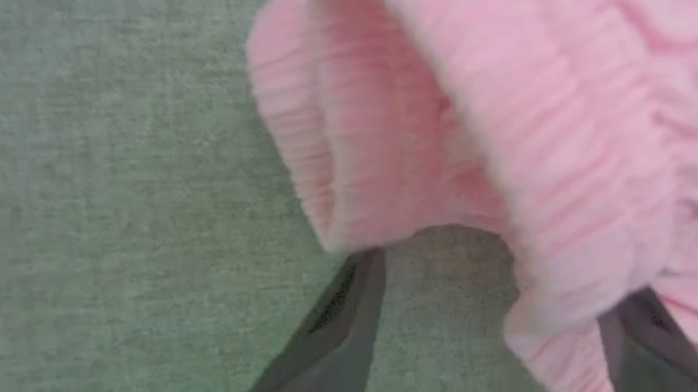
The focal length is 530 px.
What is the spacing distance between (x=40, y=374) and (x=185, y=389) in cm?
2.4

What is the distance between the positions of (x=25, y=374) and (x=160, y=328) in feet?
0.077

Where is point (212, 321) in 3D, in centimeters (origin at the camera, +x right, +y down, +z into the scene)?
(-2.6, 2.4, 10.8)

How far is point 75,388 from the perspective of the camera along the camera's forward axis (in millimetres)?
106

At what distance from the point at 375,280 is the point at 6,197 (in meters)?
0.066

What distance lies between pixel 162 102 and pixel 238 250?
0.031m

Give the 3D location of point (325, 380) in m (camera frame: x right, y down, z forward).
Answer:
(-0.003, 0.027, 0.078)

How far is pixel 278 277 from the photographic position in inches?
4.31

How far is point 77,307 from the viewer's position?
0.107m

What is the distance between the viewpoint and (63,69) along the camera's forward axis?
10.9 cm

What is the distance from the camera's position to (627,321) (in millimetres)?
79

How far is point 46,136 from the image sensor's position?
108 millimetres

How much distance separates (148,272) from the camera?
0.108 meters

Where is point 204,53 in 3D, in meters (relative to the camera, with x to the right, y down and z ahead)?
(-0.027, -0.027, 0.111)

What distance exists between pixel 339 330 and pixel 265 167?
3.9 centimetres

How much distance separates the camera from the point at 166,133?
109 millimetres

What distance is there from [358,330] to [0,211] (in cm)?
6.7

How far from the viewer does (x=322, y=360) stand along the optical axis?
80 millimetres
